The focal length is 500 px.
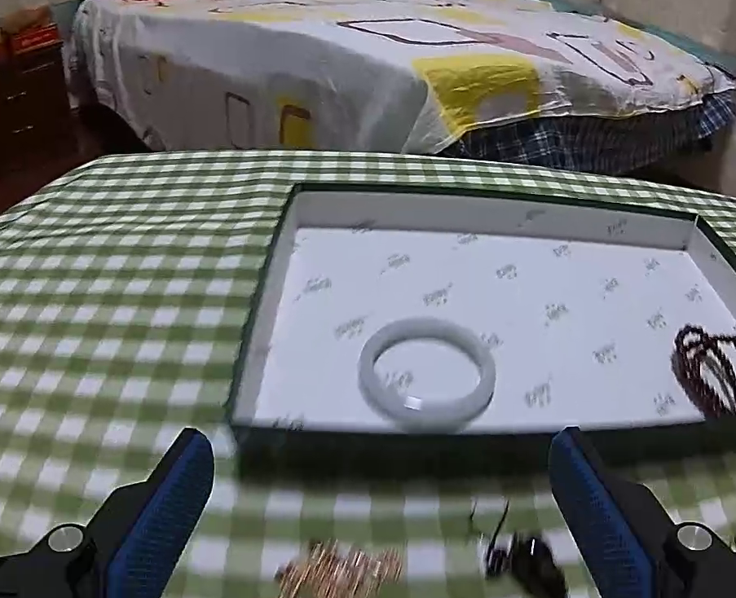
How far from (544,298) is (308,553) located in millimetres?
213

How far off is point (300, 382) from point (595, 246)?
0.827 ft

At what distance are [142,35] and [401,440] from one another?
136.5 centimetres

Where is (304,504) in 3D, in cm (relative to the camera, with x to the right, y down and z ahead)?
(-2.7, 8.6, 19.6)

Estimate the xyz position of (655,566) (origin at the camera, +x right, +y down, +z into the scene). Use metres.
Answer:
(0.047, 0.044, 0.064)

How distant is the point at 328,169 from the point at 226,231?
0.161 metres

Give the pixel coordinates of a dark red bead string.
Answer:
(720,376)

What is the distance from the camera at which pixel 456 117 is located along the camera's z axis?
0.550 metres

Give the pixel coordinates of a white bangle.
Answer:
[428, 385]

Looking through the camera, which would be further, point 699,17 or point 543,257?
point 699,17

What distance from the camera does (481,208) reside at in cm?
35.5

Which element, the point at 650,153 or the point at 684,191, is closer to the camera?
the point at 684,191

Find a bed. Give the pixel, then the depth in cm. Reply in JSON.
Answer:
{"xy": [382, 55], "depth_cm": 54.7}

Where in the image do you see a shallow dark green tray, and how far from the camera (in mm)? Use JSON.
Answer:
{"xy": [463, 452], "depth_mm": 194}

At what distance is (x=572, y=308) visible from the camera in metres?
0.301

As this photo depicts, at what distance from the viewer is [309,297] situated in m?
0.301

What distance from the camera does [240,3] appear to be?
117.1 centimetres

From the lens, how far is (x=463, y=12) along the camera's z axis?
103.4 cm

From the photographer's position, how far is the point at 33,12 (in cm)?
144.7

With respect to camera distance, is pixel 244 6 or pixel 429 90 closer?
pixel 429 90

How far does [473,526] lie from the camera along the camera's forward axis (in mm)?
190
